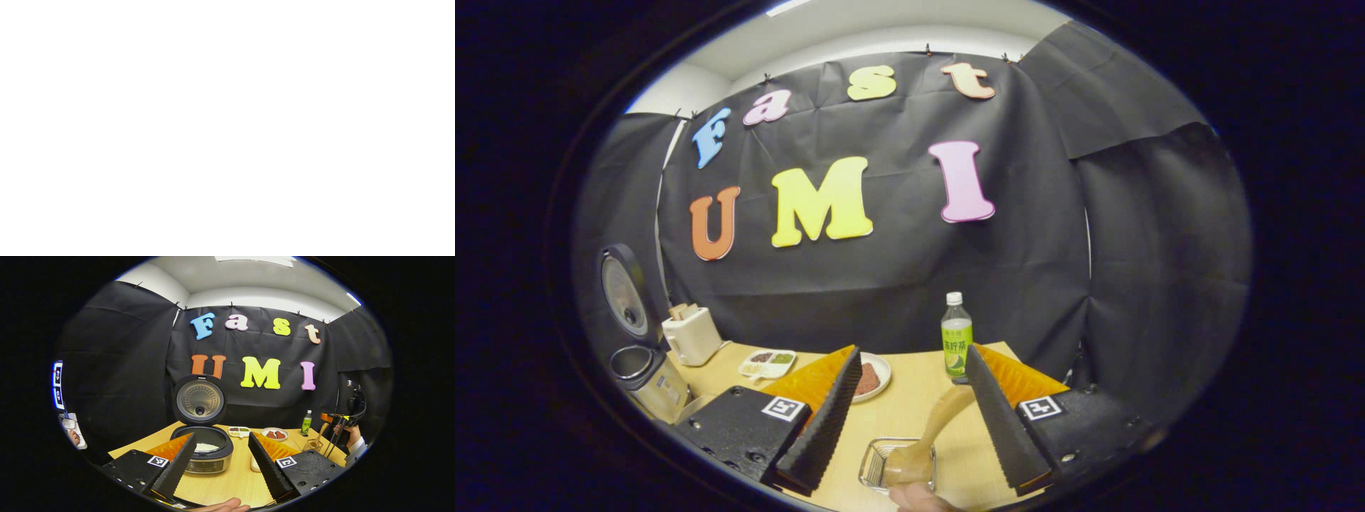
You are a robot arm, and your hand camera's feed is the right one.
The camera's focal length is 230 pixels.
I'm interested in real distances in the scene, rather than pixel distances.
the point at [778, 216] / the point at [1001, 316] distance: 83.8 cm
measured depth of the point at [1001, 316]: 68.5 cm
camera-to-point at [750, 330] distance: 66.6 cm
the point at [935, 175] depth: 65.5 cm
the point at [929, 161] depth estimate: 65.7 cm
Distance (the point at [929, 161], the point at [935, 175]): 6.2 cm
